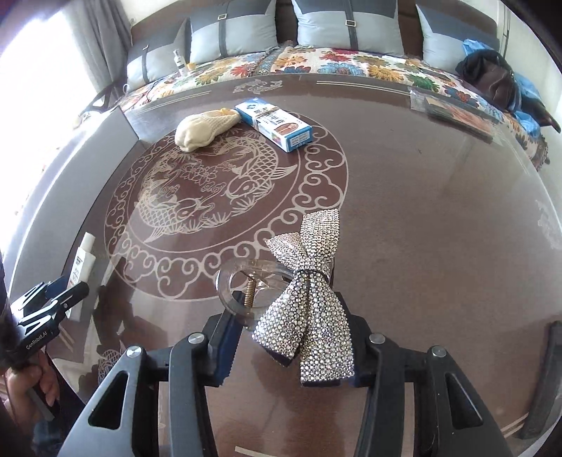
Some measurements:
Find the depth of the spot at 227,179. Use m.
0.244 meters from the camera.
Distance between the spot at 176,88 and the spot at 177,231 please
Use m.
About 0.901 meters apart.
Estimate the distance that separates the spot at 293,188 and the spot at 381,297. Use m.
Estimated: 0.138 meters.
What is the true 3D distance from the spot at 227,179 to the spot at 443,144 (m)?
The distance is about 0.318 meters.
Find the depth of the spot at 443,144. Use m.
Roughly 0.238 meters.
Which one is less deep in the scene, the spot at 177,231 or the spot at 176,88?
It's the spot at 177,231.
